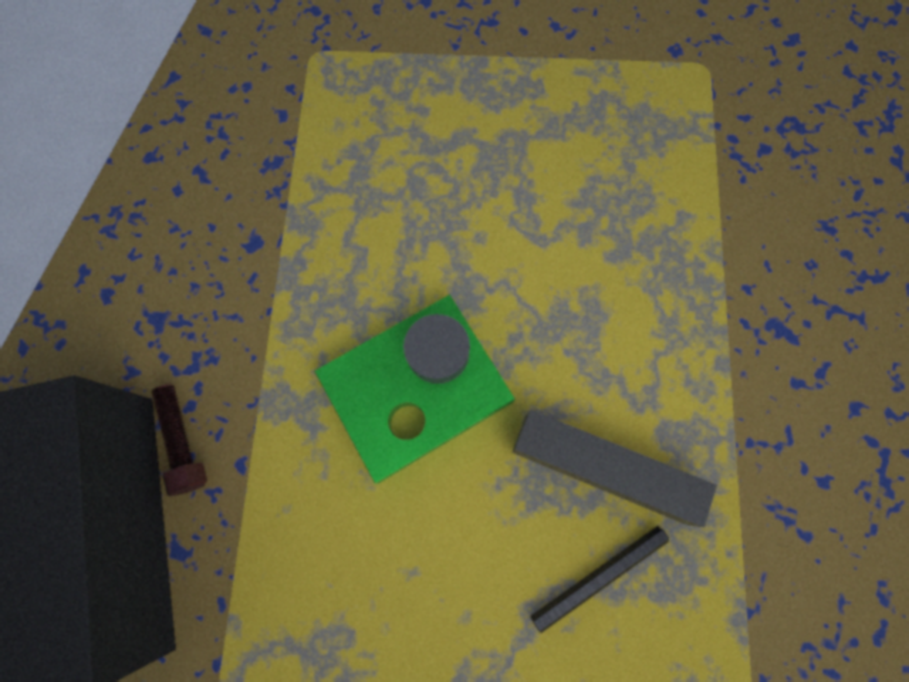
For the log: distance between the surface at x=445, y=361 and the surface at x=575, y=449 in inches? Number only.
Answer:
3.1
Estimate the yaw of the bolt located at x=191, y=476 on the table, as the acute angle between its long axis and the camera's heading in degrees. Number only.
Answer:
16
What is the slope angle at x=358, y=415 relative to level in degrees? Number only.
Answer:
0
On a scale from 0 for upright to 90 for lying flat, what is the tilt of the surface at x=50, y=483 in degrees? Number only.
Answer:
90
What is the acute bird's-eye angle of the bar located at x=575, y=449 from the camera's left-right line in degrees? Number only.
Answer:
23
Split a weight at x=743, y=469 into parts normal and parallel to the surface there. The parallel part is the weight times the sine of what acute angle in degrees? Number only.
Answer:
3
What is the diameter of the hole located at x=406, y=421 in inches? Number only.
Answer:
0.8
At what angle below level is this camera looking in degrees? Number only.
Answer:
75
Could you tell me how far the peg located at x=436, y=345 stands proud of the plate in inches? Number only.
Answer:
0.6
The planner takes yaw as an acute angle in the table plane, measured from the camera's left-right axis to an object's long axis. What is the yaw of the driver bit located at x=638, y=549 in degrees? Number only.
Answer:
33
